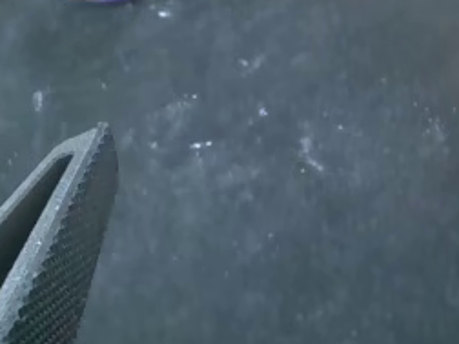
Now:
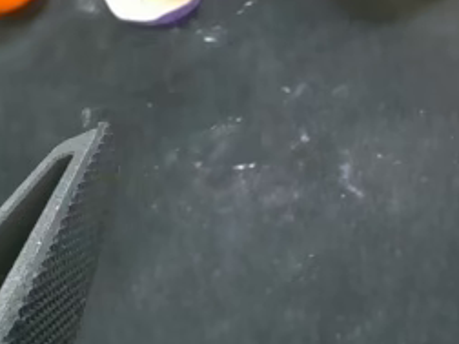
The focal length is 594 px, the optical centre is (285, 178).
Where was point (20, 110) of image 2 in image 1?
out of view
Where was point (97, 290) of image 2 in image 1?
hidden
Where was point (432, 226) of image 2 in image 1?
[396, 198]
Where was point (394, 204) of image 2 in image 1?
[356, 177]
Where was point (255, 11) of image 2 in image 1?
out of view
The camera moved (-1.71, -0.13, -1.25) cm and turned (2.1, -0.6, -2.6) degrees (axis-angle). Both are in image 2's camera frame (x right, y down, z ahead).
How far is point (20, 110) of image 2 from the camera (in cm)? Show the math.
Same point in image 1: out of view, so can't triangulate
Estimated depth ≈ 36.1 cm
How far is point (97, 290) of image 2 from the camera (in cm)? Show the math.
Same point in image 1: hidden, so can't triangulate
Estimated depth ≈ 28.9 cm
